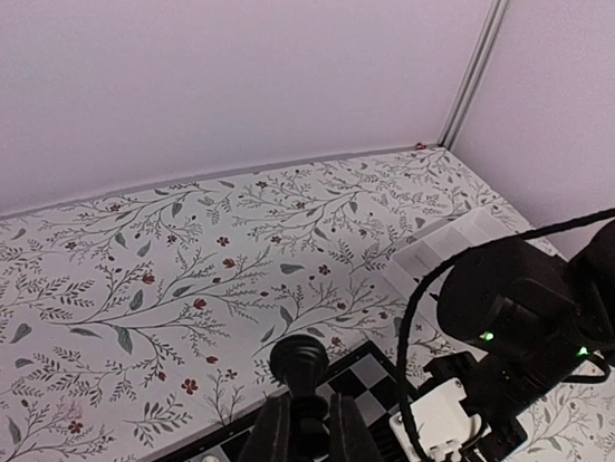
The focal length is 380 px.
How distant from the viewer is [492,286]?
19.6 centimetres

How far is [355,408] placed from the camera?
8.7 cm

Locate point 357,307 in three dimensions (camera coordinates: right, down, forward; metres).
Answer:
(0.064, 0.097, 0.474)

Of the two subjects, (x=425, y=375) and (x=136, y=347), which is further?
(x=425, y=375)

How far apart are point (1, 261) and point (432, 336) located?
0.579 m

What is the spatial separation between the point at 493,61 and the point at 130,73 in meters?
0.755

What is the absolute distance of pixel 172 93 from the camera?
50.1 cm

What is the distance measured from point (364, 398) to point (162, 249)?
311mm

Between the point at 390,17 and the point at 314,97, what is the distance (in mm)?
203

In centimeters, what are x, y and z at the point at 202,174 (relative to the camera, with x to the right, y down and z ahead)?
(-17.9, -9.5, 62.7)

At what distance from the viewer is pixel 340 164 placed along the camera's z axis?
71.2 cm

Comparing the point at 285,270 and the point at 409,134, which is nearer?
the point at 285,270

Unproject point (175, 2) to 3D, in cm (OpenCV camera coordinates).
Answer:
(-17.1, -29.4, 41.2)

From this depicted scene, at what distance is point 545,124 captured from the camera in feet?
2.233

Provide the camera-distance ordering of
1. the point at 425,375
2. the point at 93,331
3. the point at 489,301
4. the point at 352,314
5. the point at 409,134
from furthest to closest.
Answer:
1. the point at 409,134
2. the point at 352,314
3. the point at 425,375
4. the point at 93,331
5. the point at 489,301

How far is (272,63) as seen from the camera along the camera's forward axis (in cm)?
55.0

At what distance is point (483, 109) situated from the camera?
0.807 m

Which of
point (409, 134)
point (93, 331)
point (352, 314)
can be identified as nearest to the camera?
point (93, 331)

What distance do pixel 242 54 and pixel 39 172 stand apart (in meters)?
0.351

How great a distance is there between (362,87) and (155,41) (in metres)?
0.387

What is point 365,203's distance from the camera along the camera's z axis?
2.094 ft

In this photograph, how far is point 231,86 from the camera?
0.545m

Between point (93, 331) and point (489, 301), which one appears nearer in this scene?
point (489, 301)
